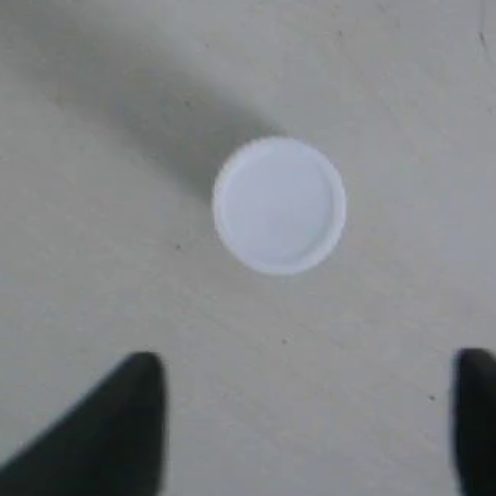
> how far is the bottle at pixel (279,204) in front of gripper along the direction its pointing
3.3in.
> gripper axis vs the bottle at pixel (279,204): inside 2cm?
yes
